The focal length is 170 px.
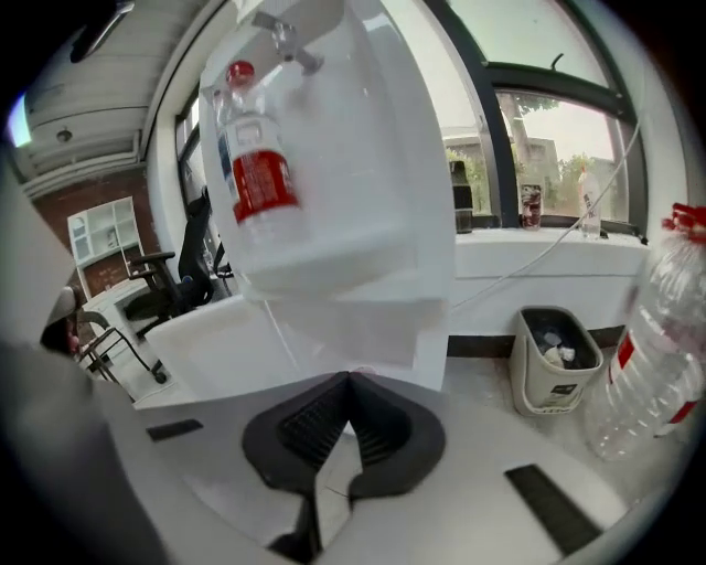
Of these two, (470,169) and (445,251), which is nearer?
(445,251)

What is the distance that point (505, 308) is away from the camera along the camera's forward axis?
1.225 ft

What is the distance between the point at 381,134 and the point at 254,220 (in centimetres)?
11.6

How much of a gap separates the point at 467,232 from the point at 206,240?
6.541ft

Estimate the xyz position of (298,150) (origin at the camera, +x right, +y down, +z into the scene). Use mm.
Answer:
(-49, -119, 118)

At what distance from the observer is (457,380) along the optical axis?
1.366 ft

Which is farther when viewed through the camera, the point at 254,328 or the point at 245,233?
the point at 254,328

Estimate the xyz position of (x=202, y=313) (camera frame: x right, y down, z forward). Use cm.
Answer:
(-26.7, 4.7, 23.0)

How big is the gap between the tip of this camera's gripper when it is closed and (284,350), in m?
0.257

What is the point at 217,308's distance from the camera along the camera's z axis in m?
0.236

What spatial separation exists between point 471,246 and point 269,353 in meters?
0.520

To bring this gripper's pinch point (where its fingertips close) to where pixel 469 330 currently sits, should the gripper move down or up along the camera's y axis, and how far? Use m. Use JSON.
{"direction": "down", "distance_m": 0.079}

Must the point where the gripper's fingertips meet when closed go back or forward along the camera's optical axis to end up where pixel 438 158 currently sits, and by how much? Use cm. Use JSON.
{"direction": "back", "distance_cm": 2.6}

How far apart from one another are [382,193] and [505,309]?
1.649ft

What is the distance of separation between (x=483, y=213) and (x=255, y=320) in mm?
813

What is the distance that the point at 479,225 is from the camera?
0.533 metres

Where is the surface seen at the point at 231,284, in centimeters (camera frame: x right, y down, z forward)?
(-72.9, -1.7, 85.0)

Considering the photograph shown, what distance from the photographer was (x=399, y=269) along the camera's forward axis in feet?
0.399

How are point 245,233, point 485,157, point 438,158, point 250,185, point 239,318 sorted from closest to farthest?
point 438,158 < point 250,185 < point 245,233 < point 239,318 < point 485,157

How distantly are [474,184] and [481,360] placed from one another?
671 mm

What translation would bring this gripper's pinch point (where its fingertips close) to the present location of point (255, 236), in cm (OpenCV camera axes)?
(-8.3, -9.8, 2.7)

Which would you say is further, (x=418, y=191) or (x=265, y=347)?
(x=265, y=347)

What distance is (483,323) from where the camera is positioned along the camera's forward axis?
417 mm

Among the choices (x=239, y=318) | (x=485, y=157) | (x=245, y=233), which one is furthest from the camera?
(x=485, y=157)

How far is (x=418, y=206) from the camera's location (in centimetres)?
10.1

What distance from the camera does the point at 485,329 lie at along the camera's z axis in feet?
1.378

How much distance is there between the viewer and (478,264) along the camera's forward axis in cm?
36.5
